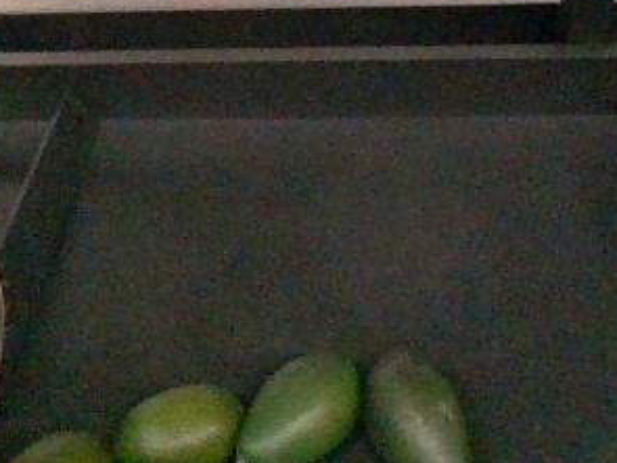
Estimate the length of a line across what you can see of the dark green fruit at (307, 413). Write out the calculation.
Actual span ≈ 7.0 cm
Endpoints: (247, 413), (356, 413)
Span in pixels = 356 - 247 = 109 px
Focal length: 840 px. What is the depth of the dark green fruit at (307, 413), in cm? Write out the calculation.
Depth = focal length * actual span / span in pixels = 840 * 7.0 / 109 = 53.9 cm
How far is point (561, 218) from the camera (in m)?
0.723
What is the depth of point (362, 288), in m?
0.653
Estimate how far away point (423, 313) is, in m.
0.630
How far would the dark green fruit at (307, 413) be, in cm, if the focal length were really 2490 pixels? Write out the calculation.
Depth = focal length * actual span / span in pixels = 2490 * 7.0 / 109 = 159.9 cm
